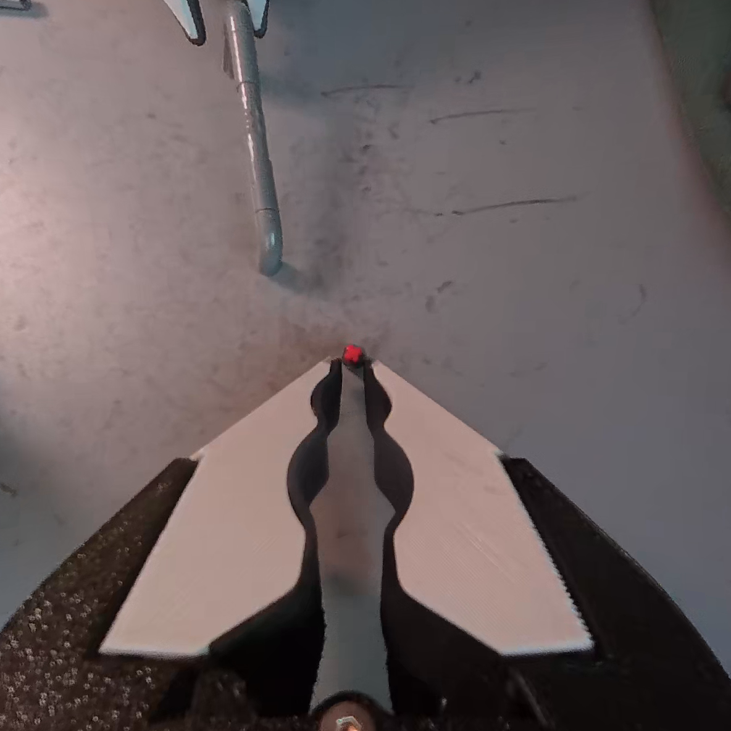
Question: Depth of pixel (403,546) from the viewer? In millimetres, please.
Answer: 76 mm

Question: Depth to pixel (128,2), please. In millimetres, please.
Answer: 209 mm

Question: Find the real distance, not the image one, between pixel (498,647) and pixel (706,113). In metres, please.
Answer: 0.190 m

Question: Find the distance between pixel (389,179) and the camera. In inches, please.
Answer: 7.2 in

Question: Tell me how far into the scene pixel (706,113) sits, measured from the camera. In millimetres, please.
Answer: 176 mm

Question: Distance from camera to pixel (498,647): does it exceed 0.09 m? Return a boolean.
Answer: false

